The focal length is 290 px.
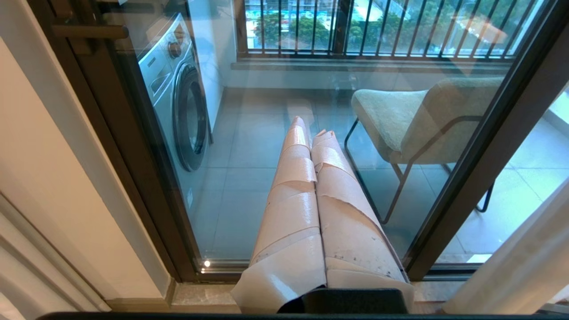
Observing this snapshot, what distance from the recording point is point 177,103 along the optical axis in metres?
0.646

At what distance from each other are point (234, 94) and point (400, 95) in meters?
0.369

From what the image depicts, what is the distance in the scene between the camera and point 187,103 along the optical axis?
64.9cm

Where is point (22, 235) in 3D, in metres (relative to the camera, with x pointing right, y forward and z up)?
(-0.640, 0.696, -0.173)

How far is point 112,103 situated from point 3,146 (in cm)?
21.0

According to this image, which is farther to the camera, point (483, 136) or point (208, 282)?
point (208, 282)

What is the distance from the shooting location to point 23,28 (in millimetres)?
437

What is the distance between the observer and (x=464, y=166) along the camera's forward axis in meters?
0.752

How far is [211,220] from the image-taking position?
0.945 meters

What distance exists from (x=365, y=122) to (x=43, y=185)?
73.6cm

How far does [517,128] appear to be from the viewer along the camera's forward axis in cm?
65.4

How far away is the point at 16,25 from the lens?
0.425 m

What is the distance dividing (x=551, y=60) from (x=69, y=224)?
3.722ft

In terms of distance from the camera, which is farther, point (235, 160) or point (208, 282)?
point (208, 282)

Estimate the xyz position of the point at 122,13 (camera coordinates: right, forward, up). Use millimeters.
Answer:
(-280, 490, 261)

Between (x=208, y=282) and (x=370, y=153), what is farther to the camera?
(x=208, y=282)

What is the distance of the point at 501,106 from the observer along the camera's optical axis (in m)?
0.626

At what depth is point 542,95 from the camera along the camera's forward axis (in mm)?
599

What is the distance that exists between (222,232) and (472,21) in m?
0.886

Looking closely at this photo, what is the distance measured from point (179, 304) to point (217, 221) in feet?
1.375

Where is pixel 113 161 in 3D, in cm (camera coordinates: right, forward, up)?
(-40.4, 67.5, 0.8)
